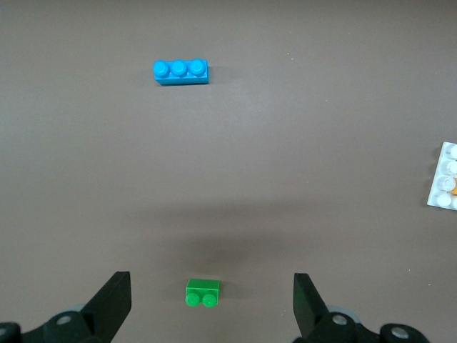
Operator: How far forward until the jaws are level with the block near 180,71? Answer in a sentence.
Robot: The forward offset of the block near 180,71 from the gripper's fingertips along the gripper's axis is 33.3cm.
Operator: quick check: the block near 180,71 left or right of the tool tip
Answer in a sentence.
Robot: For alignment with the block near 180,71, the direction of travel is left.
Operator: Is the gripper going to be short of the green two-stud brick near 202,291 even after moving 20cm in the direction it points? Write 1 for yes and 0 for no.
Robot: 1
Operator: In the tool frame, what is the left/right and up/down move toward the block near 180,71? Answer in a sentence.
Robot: To line the gripper up with the block near 180,71 in its own frame, it should move 7.7cm left and 21.2cm up.
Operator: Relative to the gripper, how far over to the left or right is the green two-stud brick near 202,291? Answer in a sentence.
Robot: The left-right offset of the green two-stud brick near 202,291 with respect to the end effector is 4.4cm left.
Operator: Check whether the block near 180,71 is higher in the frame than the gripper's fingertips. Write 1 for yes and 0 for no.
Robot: 1.
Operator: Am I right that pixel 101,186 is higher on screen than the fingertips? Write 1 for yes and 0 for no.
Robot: 1.
